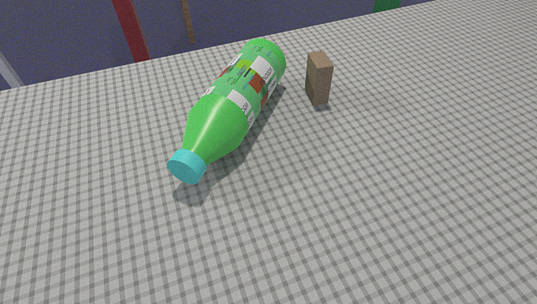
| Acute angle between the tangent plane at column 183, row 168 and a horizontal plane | 90 degrees |
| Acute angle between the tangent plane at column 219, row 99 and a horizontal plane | 7 degrees |
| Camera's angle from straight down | 42 degrees |
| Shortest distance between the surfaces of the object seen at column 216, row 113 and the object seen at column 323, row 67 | 1 in |
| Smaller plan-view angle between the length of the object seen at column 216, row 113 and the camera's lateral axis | 68 degrees |
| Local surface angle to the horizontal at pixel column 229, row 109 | 34 degrees |
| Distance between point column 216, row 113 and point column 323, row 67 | 5 in |
